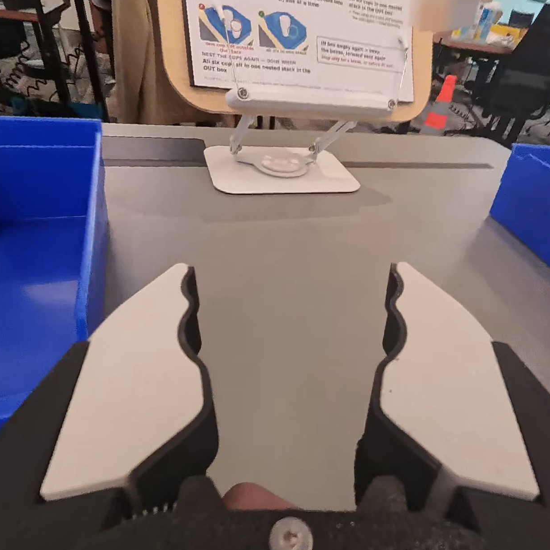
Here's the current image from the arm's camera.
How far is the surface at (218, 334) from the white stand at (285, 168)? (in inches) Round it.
13

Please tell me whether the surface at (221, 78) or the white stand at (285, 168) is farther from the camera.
white stand at (285, 168)

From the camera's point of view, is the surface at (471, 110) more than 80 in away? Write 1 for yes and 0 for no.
1

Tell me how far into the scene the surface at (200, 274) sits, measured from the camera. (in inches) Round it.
14

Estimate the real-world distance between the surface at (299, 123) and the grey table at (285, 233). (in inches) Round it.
126

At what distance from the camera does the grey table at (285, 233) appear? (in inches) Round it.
17

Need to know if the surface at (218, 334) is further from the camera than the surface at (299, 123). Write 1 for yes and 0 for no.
0

